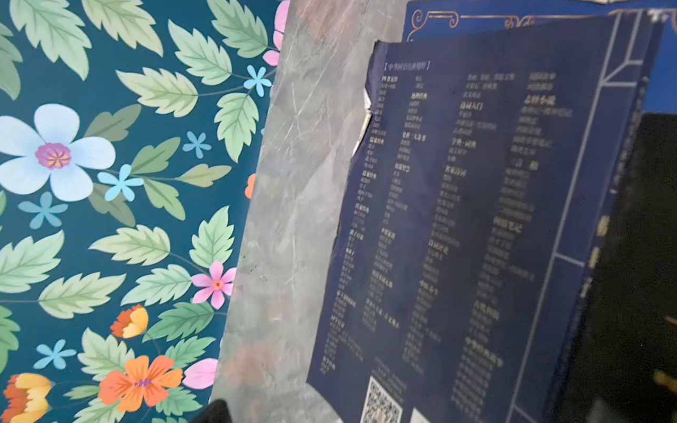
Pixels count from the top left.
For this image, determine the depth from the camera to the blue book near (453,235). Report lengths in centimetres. 14.0 centimetres
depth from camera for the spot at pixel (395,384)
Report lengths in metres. 0.161 metres
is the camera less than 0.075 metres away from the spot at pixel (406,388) No
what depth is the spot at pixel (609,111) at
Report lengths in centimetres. 9.5 centimetres
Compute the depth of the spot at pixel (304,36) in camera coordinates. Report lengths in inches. 15.8 inches
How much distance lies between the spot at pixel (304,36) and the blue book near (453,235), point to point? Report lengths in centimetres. 33.0 centimetres
